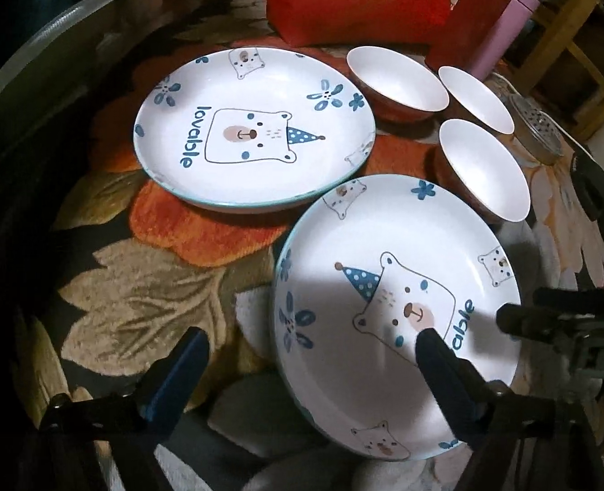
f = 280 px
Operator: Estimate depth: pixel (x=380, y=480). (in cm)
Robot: Approximately 13.6 cm.
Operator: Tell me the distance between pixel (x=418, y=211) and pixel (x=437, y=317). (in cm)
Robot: Somewhere around 8.0 cm.
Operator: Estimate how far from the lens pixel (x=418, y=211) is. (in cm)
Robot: Looks like 19.4 cm.
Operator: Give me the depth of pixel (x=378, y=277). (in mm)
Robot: Pixel (x=378, y=277) sits about 184 mm away.
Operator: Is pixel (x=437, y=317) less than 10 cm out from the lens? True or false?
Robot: False.
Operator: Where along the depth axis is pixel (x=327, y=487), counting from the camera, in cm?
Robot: I'd say 13.1 cm.
